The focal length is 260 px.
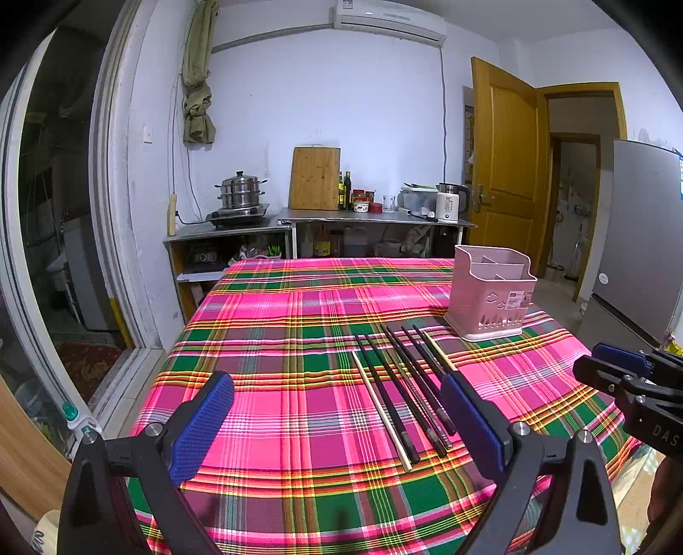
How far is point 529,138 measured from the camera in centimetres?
129.9

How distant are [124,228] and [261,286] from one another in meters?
0.921

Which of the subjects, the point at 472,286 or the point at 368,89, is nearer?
the point at 472,286

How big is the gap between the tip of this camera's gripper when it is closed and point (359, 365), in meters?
0.229

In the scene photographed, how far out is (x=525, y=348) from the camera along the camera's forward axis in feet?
1.218

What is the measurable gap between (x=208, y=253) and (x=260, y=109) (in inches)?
41.46

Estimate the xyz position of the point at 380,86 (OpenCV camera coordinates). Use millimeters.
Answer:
(302, -1516, 1407)

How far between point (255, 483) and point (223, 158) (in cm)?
188.5

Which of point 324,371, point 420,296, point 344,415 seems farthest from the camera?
point 420,296

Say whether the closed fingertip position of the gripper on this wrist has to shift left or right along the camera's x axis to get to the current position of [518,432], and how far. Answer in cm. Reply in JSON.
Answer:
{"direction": "right", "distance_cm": 5.6}

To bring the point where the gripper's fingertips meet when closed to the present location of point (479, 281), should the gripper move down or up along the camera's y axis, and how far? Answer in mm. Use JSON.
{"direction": "up", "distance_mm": 62}

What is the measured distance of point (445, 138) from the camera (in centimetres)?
161.2

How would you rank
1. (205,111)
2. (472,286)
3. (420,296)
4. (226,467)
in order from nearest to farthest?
(226,467), (472,286), (420,296), (205,111)

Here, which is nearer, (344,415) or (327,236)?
(344,415)

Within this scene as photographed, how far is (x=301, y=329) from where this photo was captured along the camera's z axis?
1.421ft

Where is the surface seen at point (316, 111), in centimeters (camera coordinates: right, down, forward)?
(-14.9, -128.3, 145.9)

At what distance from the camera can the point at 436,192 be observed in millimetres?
1536

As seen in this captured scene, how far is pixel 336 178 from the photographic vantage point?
1614 millimetres

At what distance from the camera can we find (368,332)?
428mm

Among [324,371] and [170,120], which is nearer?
[324,371]

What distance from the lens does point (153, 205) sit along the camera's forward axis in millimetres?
1058

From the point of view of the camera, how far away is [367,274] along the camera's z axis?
0.659 metres

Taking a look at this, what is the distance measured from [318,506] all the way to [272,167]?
1.835 m

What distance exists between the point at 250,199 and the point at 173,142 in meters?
0.643

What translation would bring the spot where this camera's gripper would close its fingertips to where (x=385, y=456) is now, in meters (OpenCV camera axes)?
(0.047, 0.122, 0.095)

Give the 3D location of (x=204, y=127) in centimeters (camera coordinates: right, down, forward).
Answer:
(-89.8, -114.4, 130.5)

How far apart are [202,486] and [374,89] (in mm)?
2108
